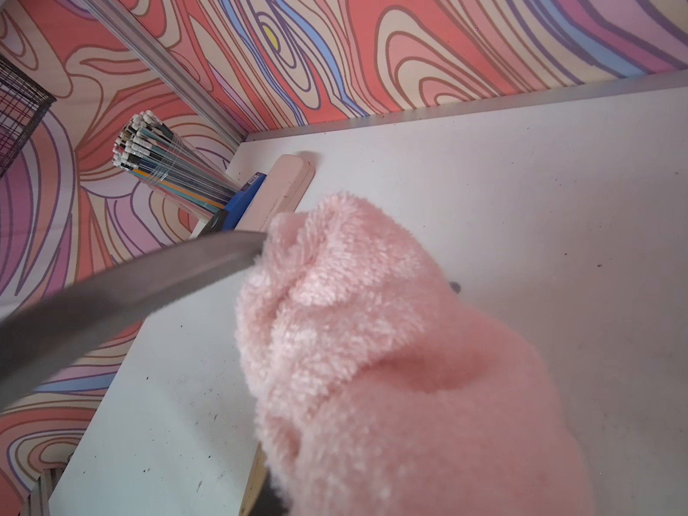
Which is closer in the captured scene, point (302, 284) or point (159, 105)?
point (302, 284)

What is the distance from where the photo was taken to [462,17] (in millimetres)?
287

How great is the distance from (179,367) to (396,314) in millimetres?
457

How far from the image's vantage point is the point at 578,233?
227 mm

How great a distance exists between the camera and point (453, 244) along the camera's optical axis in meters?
0.28

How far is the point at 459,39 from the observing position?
30.4 cm

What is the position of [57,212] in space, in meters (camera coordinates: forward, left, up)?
(0.468, 0.492, 0.073)

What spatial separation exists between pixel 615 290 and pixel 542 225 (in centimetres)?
6.3

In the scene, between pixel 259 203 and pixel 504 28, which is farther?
pixel 259 203

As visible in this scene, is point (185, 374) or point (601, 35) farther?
point (185, 374)

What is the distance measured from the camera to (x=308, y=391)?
6.4cm

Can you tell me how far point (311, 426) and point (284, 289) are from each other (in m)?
0.03

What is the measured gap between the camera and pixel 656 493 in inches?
6.36

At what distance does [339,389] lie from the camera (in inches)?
2.47

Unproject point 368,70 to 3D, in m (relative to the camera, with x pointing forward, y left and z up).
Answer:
(0.380, -0.031, 0.229)

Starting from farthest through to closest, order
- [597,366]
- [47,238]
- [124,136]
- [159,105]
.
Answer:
[159,105] → [47,238] → [124,136] → [597,366]

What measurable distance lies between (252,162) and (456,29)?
1.297ft

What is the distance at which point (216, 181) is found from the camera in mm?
443

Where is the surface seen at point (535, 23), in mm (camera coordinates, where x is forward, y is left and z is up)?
(267, -170, 195)

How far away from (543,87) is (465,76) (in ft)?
0.25

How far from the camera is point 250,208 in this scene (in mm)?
431

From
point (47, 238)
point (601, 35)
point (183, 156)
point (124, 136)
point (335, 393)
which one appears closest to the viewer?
point (335, 393)

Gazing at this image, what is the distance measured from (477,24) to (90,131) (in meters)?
0.60
